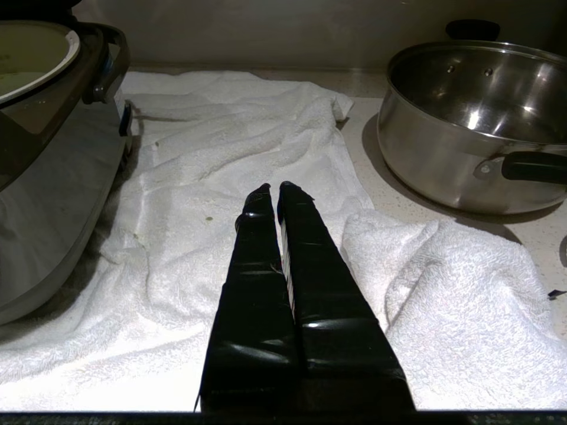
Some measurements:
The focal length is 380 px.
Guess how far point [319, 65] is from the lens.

64 centimeters.

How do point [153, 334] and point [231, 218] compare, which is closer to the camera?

Point [153, 334].

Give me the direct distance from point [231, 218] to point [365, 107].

31 centimeters.

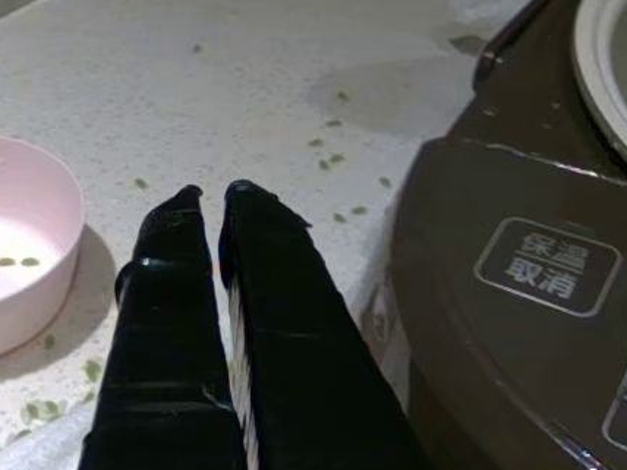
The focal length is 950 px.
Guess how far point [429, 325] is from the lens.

18 centimeters.

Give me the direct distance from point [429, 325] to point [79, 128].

38 centimeters.

